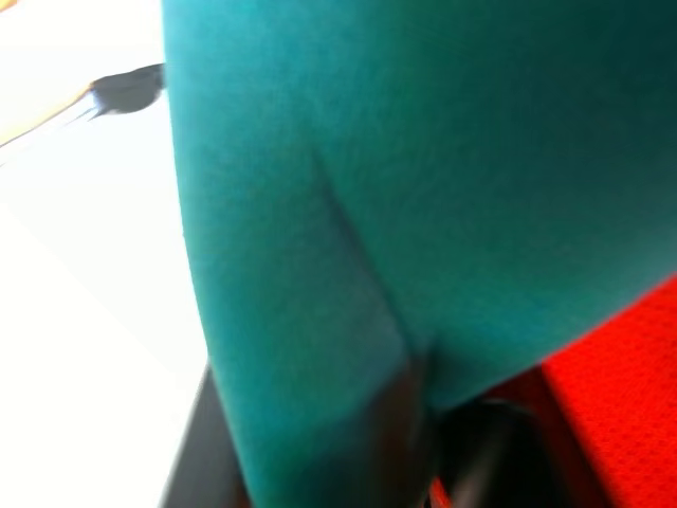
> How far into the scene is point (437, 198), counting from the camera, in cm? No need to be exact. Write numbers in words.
Six centimetres.
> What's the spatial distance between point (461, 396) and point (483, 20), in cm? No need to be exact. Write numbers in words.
Five centimetres.
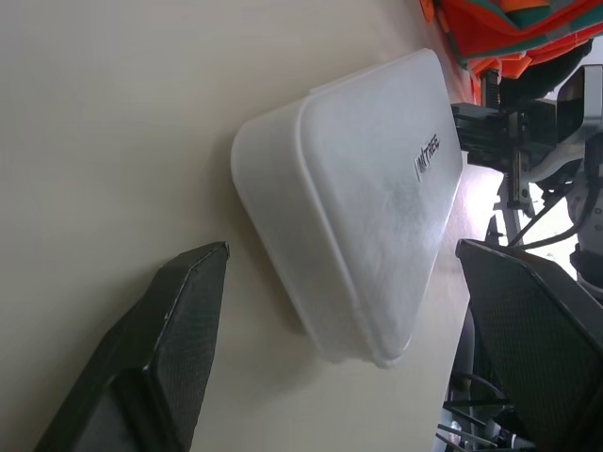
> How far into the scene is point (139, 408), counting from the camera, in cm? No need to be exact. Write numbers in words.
Six centimetres.
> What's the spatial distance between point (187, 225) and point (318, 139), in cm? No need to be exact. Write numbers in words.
Four centimetres.
